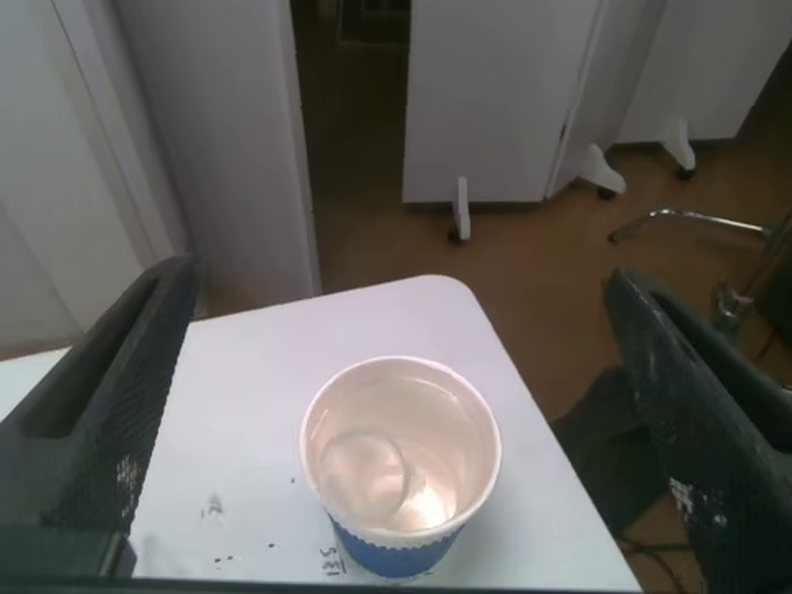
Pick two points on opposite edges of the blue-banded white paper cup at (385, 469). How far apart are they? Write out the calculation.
Actual span ≈ 7.2 cm
Edges: (323, 503), (491, 414)
Span in pixels = √((491 − 323)² + (503 − 414)²) = 190 px
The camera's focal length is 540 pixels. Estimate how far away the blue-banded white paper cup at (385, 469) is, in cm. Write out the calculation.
Distance = focal length × actual span / span in pixels = 540 × 7.2 / 190 = 20.5 cm
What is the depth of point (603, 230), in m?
1.42
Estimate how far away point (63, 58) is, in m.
0.64
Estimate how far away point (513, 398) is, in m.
0.32
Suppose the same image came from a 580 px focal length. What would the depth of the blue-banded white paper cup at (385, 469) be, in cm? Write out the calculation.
Distance = focal length × actual span / span in pixels = 580 × 7.2 / 190 = 22.0 cm
